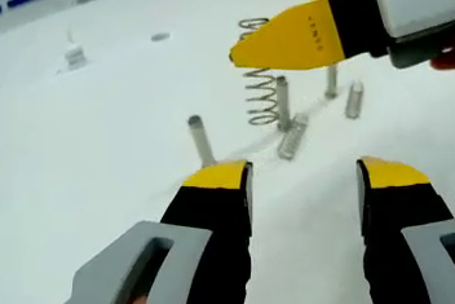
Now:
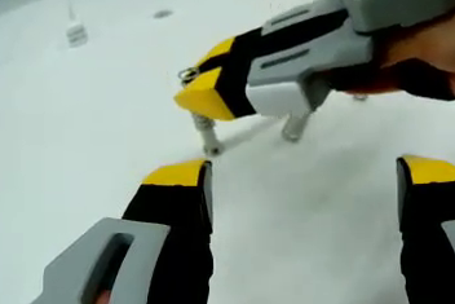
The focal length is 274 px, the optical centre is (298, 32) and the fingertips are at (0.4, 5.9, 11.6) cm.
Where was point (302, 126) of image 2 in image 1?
[297, 145]
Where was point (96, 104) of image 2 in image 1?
[98, 127]
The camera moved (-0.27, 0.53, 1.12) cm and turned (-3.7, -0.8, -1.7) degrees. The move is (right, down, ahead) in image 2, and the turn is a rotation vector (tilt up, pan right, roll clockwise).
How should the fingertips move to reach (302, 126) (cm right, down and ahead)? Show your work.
Same point in image 1: (297, 145)
Lens distortion: small
Without the rotation = (297, 145) rotated by (3.7, 0.8, 1.7) degrees = (298, 125)
Disparity in x = 298 - 302 = -4 px, too small to triangulate
Depth by eye: about 23.3 cm
Right of the camera: about 0.4 cm
Down from the camera: about 8.3 cm
From the fingertips = (right, down, depth) - fingertips = (0.4, 8.3, 23.3) - (0.4, 5.9, 11.6) = (0.0, 2.4, 11.7) cm
Between the fingers? no
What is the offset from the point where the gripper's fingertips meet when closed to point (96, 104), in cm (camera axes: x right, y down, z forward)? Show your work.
Same point in image 1: (98, 127)
Lens distortion: too large to triangulate
Depth by eye: about 24.1 cm
Right of the camera: about -23.0 cm
Down from the camera: about 8.1 cm
From the fingertips = (right, down, depth) - fingertips = (-23.0, 8.1, 24.1) - (0.4, 5.9, 11.6) = (-23.4, 2.2, 12.5) cm
Between the fingers? no
